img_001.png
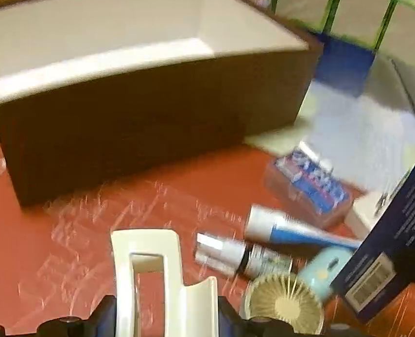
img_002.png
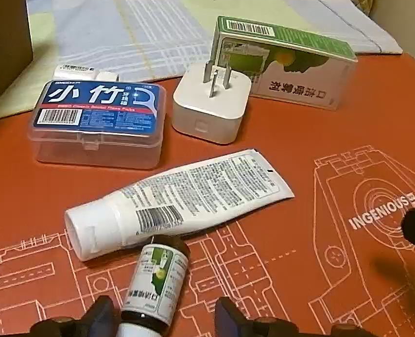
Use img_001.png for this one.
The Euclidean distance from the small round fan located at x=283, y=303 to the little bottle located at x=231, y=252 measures 0.062 metres.
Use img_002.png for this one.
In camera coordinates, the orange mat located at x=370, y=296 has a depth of 0.196 metres.
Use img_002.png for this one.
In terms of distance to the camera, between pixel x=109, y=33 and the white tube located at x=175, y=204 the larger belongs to pixel x=109, y=33.
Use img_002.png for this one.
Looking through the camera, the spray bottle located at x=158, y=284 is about 0.153 metres away.
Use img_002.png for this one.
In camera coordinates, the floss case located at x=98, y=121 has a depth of 0.208 metres.
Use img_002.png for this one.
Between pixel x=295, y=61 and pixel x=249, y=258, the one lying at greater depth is pixel x=295, y=61.
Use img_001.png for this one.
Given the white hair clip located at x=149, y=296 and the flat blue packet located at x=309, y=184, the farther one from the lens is the flat blue packet.
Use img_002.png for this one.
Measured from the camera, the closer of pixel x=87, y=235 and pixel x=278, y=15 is pixel x=87, y=235.
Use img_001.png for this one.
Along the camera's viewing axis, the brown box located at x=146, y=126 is 0.321 metres out.
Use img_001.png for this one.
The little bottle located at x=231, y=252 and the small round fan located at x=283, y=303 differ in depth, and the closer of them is the small round fan.
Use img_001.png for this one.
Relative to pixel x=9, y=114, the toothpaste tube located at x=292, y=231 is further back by 0.073 metres.
